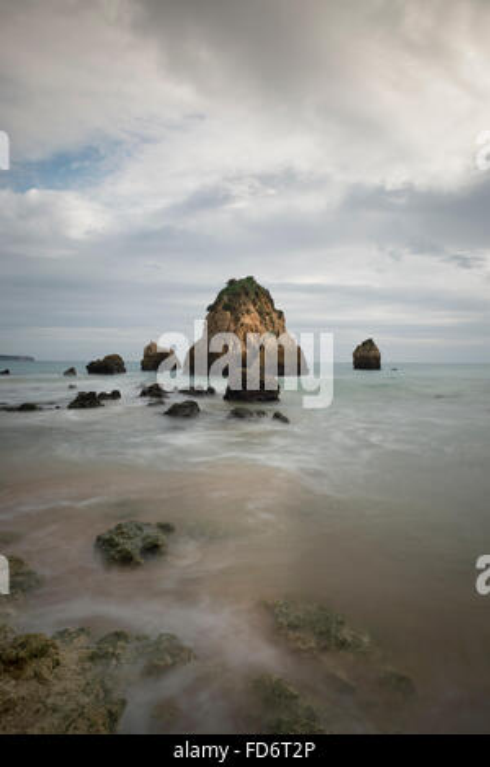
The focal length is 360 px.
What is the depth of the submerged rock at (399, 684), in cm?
229.5
